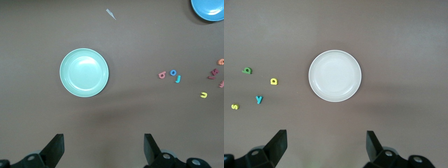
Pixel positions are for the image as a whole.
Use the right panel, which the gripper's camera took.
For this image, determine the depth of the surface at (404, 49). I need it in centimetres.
It's 50.9 cm away.

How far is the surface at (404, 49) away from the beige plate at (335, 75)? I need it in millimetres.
Just about 281 mm.

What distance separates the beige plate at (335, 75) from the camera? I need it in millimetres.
I'd say 528 mm.

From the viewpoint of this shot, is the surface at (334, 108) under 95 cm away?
Yes

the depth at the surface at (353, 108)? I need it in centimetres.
The camera is 56.1 cm from the surface at (353, 108).

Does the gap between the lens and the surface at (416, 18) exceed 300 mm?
Yes

